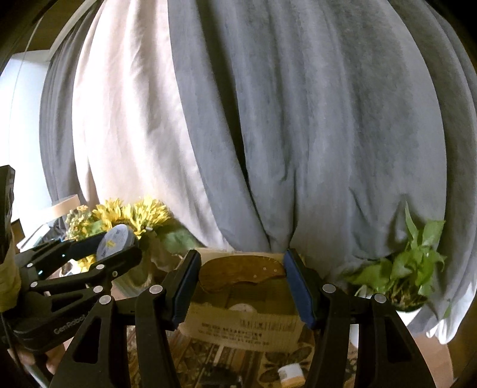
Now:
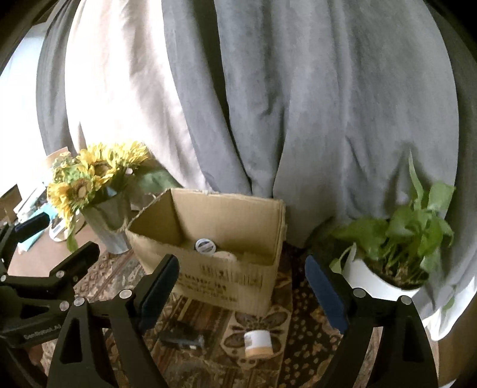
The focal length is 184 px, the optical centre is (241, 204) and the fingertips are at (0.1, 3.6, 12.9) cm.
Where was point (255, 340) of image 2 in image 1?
[288, 373]
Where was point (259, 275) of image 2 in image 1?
[293, 322]
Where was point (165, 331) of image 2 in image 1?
[203, 376]
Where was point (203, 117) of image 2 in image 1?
[228, 182]
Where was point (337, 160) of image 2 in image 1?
[344, 211]
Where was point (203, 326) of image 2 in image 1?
[238, 368]
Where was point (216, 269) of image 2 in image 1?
[256, 322]
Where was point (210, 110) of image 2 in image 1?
[234, 176]
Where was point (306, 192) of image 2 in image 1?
[319, 243]
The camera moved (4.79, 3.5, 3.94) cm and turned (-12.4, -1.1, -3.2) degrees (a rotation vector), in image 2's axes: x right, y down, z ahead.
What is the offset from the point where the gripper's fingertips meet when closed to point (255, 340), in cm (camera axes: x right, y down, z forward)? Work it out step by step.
In image 1: (288, 373)
Lens distortion: too large to triangulate
Estimated depth ≈ 20.6 cm
Right of the camera ≈ 1.9 cm
Down from the camera ≈ 18.9 cm
Offset = (right, down, depth) - fingertips = (1.9, 18.9, 20.6) - (0.1, 3.6, 12.9) = (1.8, 15.3, 7.7) cm
Would the fingertips close on that exact spot? no
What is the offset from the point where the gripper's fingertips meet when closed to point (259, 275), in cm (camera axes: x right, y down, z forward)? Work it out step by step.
In image 1: (293, 322)
Lens distortion: too large to triangulate
Estimated depth ≈ 19.8 cm
Right of the camera ≈ 2.1 cm
Down from the camera ≈ 8.0 cm
Offset = (right, down, depth) - fingertips = (2.1, 8.0, 19.8) - (0.1, 3.6, 12.9) = (2.0, 4.4, 6.9) cm
Would the fingertips close on that exact spot? no
